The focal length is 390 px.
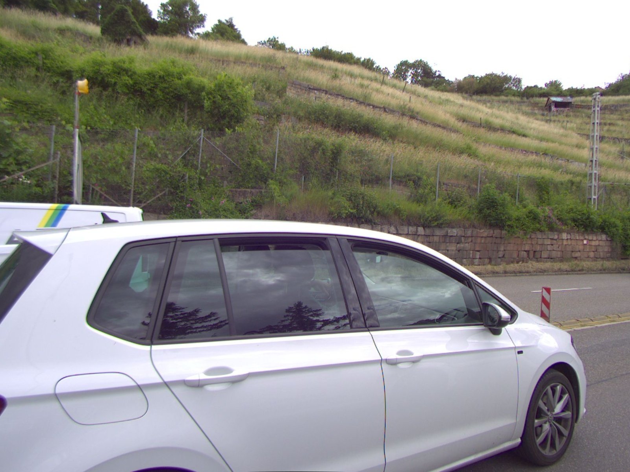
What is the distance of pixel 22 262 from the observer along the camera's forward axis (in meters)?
1.31

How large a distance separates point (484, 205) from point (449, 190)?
1.55m

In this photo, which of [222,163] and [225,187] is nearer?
[225,187]

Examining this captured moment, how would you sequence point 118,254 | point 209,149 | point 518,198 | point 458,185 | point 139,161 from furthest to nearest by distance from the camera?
1. point 518,198
2. point 458,185
3. point 209,149
4. point 139,161
5. point 118,254

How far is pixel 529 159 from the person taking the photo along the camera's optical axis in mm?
28869

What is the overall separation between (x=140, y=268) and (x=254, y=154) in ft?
39.3

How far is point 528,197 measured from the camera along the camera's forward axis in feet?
65.1

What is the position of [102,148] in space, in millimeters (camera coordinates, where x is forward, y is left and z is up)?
(11733, 6563, 2588)

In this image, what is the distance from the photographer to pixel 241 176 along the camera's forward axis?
1280cm

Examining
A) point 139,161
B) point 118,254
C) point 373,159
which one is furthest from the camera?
point 373,159

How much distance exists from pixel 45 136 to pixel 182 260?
13.3 meters

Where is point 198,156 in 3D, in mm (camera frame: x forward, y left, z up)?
(12179, 3715, 2424)

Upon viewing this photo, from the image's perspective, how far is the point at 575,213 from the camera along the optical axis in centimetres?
1985

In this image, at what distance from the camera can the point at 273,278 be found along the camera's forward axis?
3.24 metres

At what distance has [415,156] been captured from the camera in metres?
19.3

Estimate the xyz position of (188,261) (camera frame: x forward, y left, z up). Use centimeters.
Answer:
(165, 55, -11)

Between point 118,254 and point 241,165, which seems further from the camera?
point 241,165

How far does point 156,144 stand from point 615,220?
22043 mm

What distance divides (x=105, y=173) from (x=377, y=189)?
9367 millimetres

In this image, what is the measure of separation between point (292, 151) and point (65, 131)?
22.8ft

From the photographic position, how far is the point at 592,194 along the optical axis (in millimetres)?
25778

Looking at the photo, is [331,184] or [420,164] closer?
[331,184]

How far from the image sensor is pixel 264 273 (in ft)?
10.4
